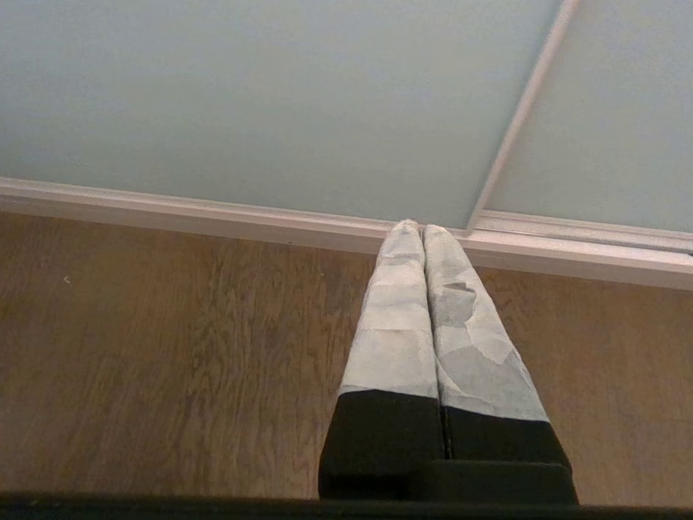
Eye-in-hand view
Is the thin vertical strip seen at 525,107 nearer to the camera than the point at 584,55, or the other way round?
The point at 584,55.
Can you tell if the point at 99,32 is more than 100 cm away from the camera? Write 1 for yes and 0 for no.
0
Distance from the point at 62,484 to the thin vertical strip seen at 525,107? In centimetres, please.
Approximately 74.5 cm.
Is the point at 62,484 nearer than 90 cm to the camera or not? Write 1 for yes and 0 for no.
1
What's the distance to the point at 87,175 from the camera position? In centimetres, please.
Approximately 74.2 cm.
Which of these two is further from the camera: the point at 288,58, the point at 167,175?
The point at 167,175.
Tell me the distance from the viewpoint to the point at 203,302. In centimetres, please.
Approximately 76.5 cm.
